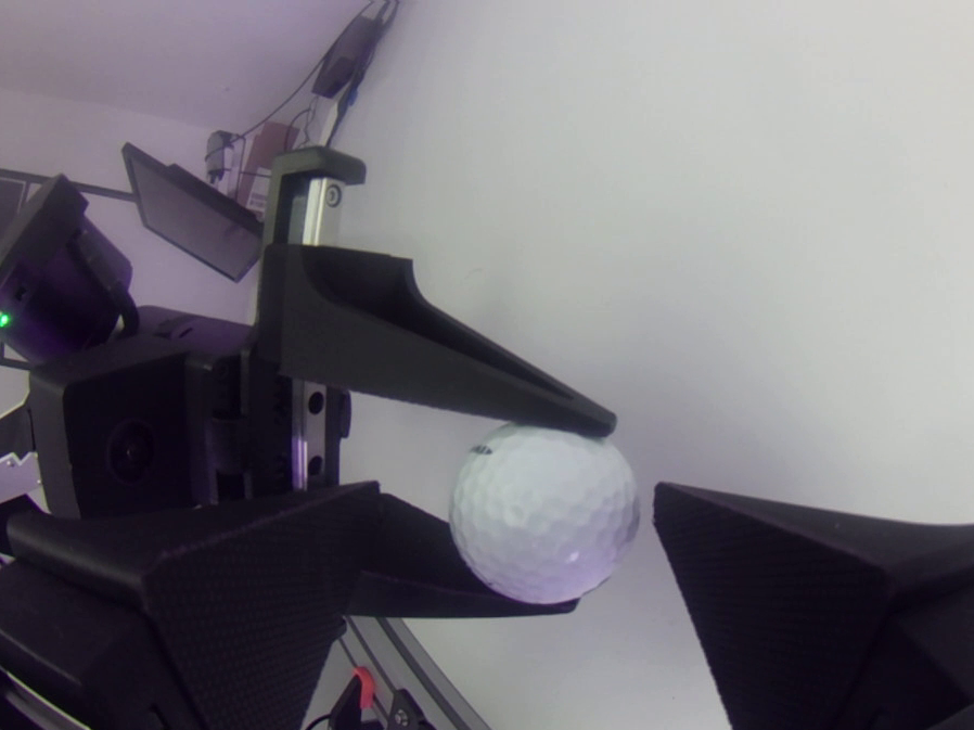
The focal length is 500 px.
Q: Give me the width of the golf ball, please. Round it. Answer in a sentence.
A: The real width of the golf ball is roughly 4 centimetres.
